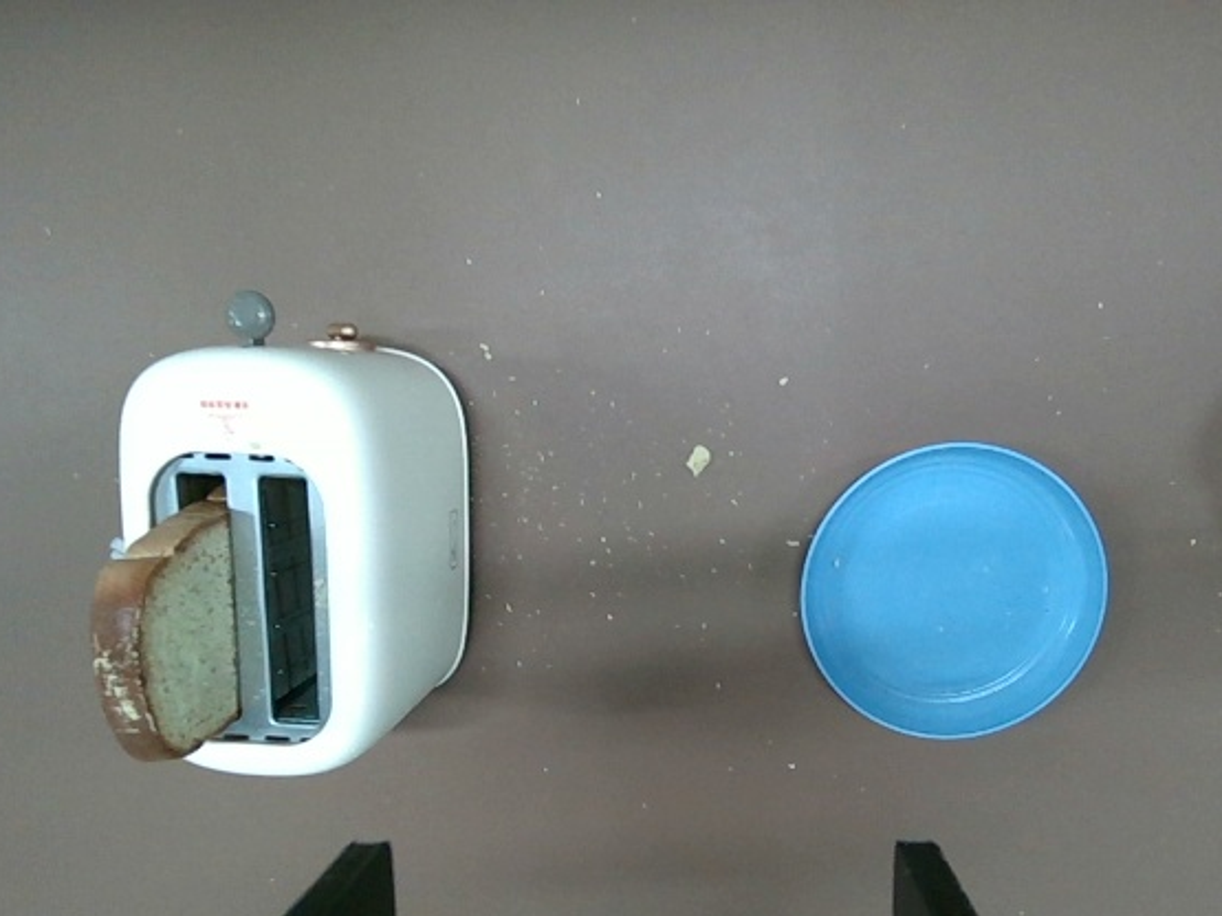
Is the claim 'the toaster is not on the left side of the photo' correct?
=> No
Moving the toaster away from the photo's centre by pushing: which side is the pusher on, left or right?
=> Right
